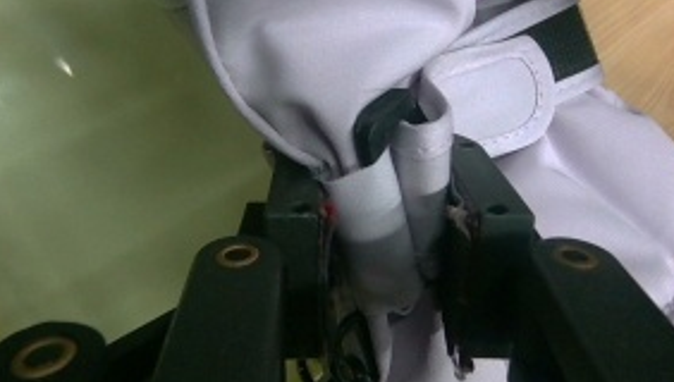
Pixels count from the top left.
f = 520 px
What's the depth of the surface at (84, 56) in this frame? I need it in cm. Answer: 19.5 cm
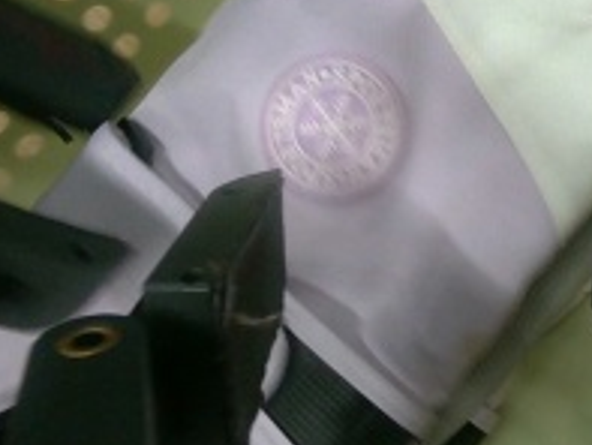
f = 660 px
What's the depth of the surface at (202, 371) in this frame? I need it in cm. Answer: 7.4 cm
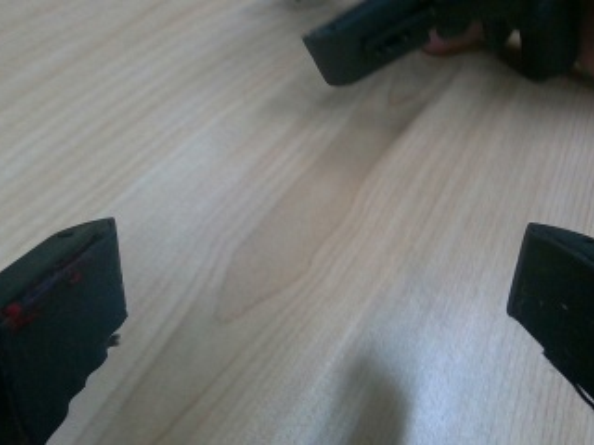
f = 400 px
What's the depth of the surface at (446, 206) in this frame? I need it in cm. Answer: 16.2 cm
